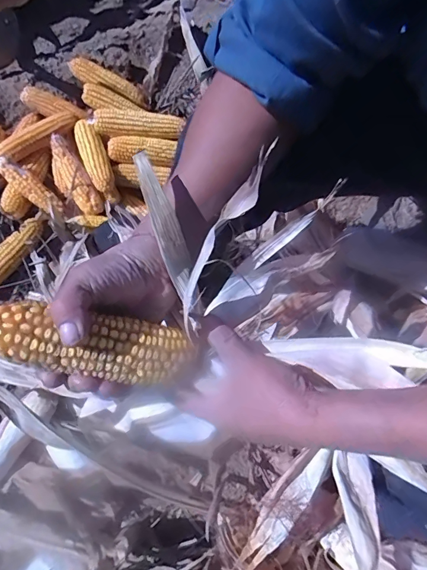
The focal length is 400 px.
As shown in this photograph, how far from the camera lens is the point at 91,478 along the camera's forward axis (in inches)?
24.80

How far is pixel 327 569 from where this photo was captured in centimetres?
54.3

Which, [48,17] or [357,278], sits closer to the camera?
[357,278]

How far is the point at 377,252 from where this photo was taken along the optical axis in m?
0.737

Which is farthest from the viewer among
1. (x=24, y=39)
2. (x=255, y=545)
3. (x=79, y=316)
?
(x=24, y=39)

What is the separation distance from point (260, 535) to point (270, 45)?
484 mm

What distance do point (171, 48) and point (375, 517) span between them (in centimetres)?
93.4

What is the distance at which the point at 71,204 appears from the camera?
0.784 metres

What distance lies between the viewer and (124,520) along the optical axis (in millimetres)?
615

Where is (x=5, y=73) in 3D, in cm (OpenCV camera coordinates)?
(-46.3, -46.8, 87.8)

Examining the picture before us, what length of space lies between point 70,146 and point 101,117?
0.287ft

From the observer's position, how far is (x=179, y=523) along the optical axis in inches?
24.46

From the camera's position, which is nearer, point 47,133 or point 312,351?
point 312,351

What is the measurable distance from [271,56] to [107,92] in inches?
24.20

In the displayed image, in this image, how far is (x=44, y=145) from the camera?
0.807 meters

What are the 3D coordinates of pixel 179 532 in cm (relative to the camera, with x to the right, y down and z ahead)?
(-5.2, 37.9, 60.7)

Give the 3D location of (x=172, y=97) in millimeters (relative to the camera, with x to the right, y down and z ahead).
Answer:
(-90, -415, 876)

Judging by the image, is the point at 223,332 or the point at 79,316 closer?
the point at 79,316

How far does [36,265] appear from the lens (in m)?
0.784

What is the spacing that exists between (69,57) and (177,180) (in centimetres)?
73.3

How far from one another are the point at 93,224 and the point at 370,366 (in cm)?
59.6

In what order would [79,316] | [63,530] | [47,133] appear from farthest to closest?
1. [47,133]
2. [63,530]
3. [79,316]

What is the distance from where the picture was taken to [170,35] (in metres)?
0.865
